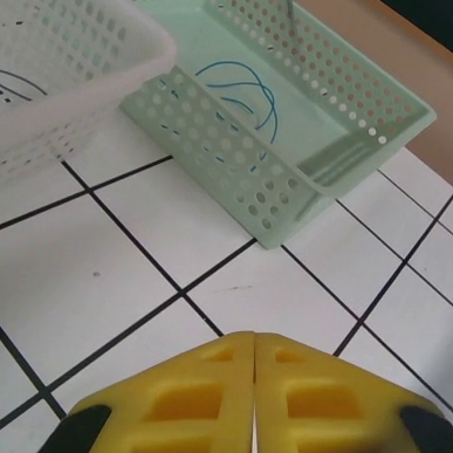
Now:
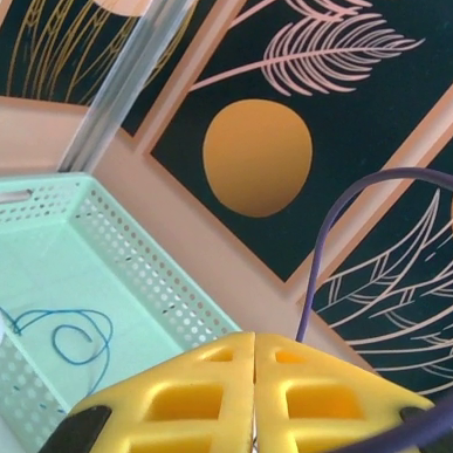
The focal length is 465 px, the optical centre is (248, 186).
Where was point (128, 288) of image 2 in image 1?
[278, 71]
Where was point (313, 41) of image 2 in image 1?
out of view
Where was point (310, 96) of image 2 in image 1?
out of view
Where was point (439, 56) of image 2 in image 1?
out of view
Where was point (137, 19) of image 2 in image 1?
out of view
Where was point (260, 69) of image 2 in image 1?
out of view
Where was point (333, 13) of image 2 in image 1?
out of view
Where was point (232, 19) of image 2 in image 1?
out of view
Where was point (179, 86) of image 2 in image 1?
out of view
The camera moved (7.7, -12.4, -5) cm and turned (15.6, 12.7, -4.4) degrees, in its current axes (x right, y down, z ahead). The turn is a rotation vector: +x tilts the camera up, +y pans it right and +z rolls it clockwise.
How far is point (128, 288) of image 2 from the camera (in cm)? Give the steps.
Match in image 1: (278, 71)
Lens distortion: small
Corrected for the turn = (278, 71) rotated by (-15.6, -12.7, 4.4) degrees = (178, 198)
Parallax in y = 198 - 288 = -90 px
Pixels from centre = 198 - 186 = 12 px
Depth = (focal length * move down - pixels from centre * move ahead) / parallax = (465 * (-12.4) - 12 * (-5)) / (-90) = (-5766 - (-60)) / (-90) = -5706 / (-90) = 63.4 cm
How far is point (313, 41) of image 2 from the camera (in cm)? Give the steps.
Match in image 1: out of view, so can't triangulate
Estimated depth ≈ 64.5 cm
